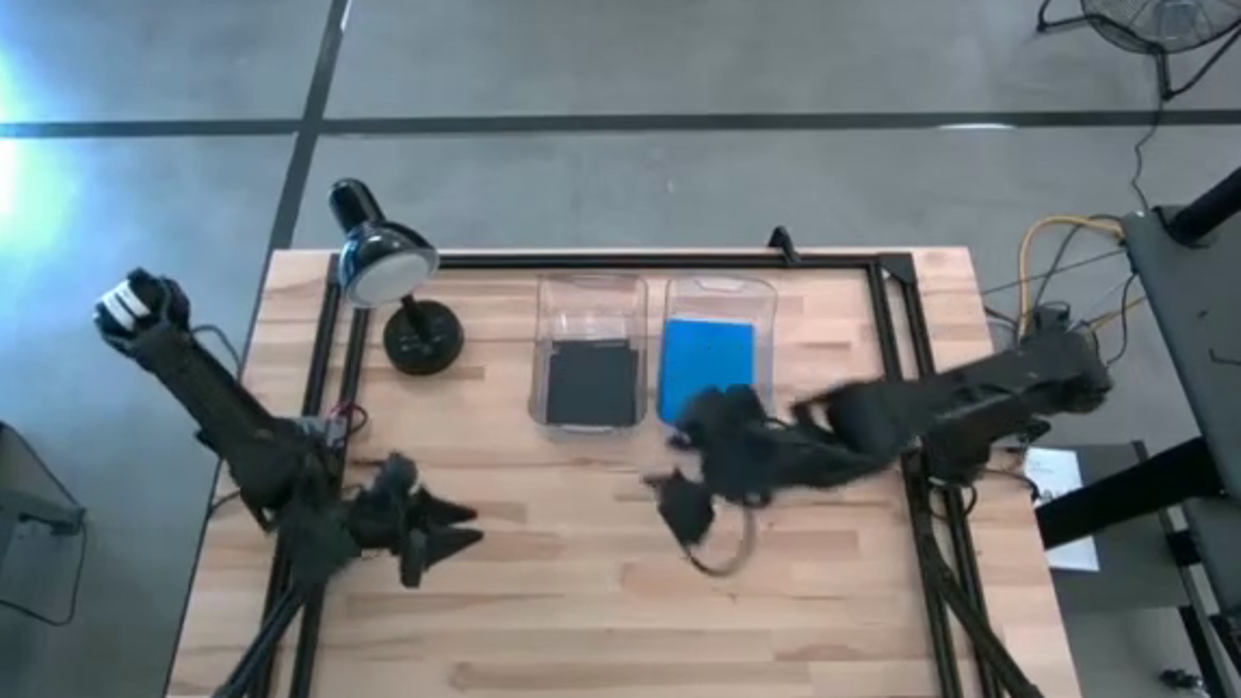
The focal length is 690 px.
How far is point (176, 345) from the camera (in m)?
0.716
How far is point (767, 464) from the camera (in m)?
0.575
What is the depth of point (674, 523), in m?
0.674
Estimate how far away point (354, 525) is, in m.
0.763
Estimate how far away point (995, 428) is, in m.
0.792
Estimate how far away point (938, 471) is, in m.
0.907
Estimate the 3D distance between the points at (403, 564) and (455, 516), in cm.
13.4
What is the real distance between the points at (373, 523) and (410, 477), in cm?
6.5
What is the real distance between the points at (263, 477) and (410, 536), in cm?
16.8
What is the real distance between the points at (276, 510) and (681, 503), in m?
0.436
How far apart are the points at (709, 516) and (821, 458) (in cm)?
14.5
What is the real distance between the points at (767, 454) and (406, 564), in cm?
40.3
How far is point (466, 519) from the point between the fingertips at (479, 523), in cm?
2.5
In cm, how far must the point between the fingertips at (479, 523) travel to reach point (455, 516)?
3.4
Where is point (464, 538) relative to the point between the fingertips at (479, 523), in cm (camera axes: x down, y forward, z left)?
0.9, -3.8, 1.1
